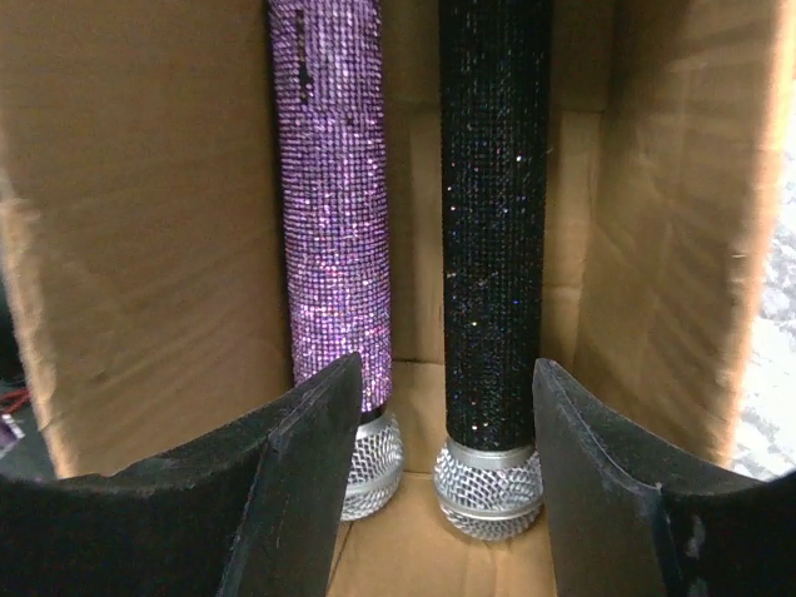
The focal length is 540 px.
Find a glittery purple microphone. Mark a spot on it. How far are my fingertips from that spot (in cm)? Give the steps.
Where the fingertips would meet: pixel (445, 362), depth ≈ 14.9 cm
Glittery purple microphone: pixel (322, 26), depth ≈ 17.7 cm
Ahead = object depth − fingertip depth = 17.7 − 14.9 = 2.8 cm
Right of the fingertips ≈ -4.2 cm
Down from the fingertips ≈ -10.6 cm
Total distance = √(ahead² + right² + down²) = √(2.8² + (-4.2)² + (-10.6)²) = 11.7 cm
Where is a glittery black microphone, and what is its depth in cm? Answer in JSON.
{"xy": [494, 33], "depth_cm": 17.0}
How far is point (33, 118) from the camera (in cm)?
11.0
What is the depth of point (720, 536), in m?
0.044
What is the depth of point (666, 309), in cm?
14.8
